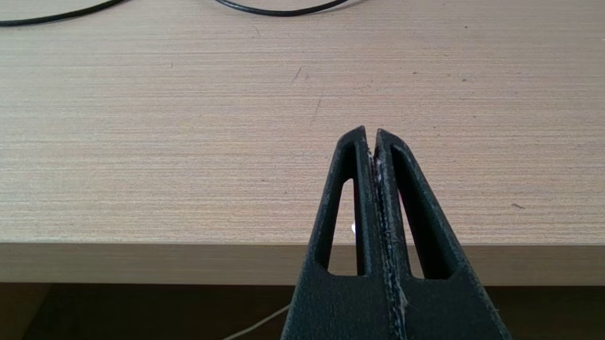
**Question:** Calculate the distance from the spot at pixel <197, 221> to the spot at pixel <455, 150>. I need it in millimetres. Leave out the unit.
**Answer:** 163

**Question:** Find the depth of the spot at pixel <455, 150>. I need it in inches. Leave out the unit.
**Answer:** 11

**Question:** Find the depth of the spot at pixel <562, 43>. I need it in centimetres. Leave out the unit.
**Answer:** 38

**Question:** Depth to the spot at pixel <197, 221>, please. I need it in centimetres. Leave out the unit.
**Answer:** 24

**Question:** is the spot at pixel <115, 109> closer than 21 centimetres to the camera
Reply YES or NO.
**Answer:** NO

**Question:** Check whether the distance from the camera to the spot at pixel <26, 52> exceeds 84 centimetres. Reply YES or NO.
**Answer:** NO

